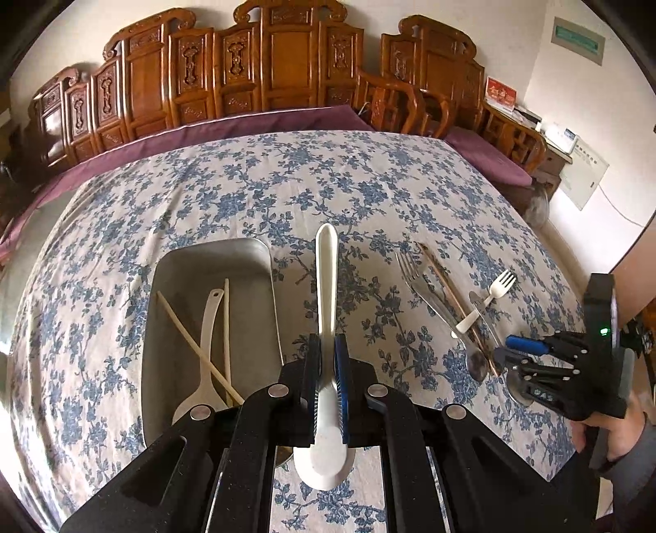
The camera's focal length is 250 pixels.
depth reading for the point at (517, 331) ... 265 millimetres
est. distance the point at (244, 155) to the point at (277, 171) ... 104 millimetres
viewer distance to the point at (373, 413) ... 74 millimetres
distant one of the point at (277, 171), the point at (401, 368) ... The point at (277, 171)
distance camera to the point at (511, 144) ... 956 millimetres
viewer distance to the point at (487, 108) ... 1023 millimetres
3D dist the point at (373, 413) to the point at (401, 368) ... 176 millimetres
